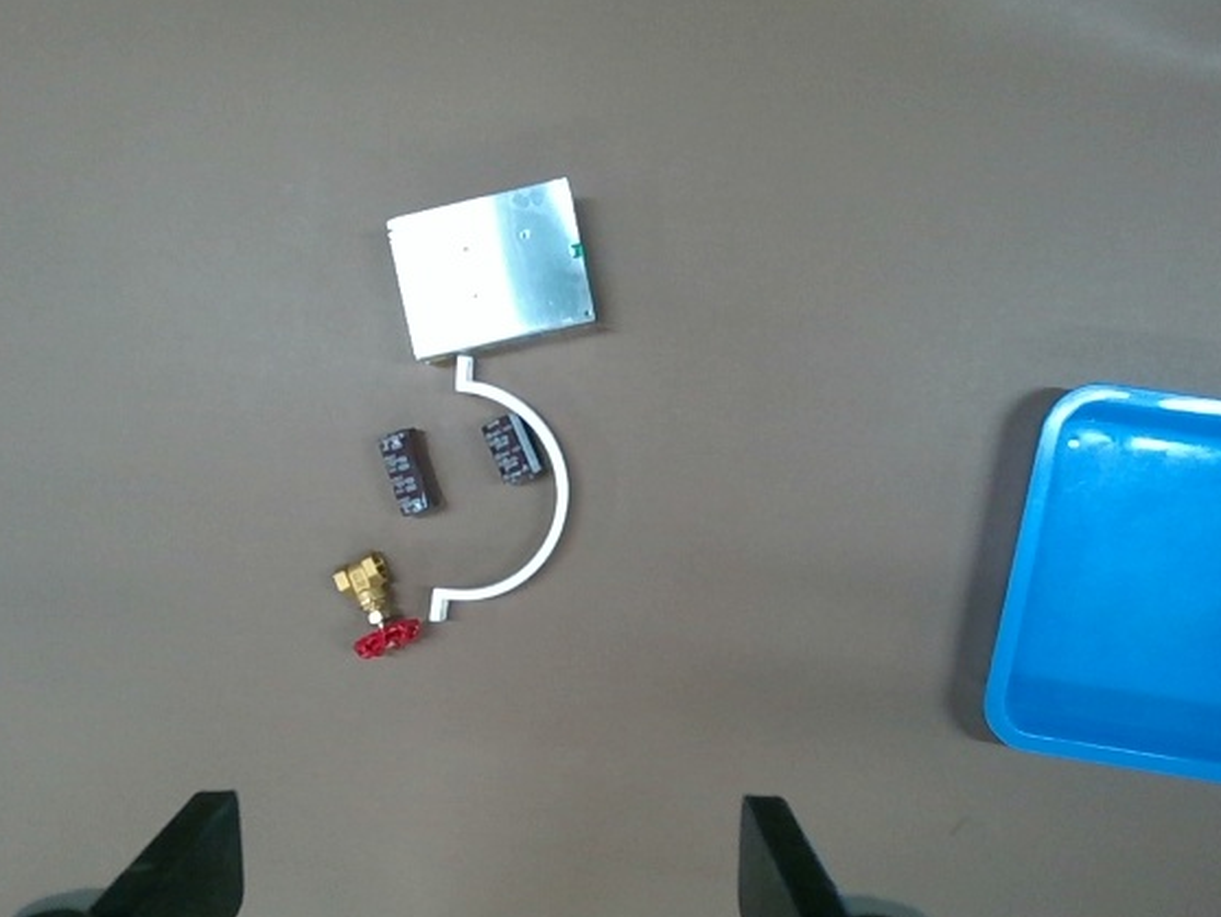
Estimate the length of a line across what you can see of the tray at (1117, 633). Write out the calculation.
Physical span ≈ 26.1 cm
Edges: (1107, 760), (1159, 392)
Span in pixels = sqrt((1159 - 1107)^2 + (760 - 392)^2) = 372 px
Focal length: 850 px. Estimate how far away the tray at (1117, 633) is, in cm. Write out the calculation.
Distance from the camera = focal length * physical span / span in pixels = 850 * 26.1 / 372 = 59.6 cm
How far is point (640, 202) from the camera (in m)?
0.612
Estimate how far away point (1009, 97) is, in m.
0.585
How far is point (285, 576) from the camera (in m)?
0.664
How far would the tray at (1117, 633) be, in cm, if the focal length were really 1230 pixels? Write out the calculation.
Distance from the camera = focal length * physical span / span in pixels = 1230 * 26.1 / 372 = 86.3 cm
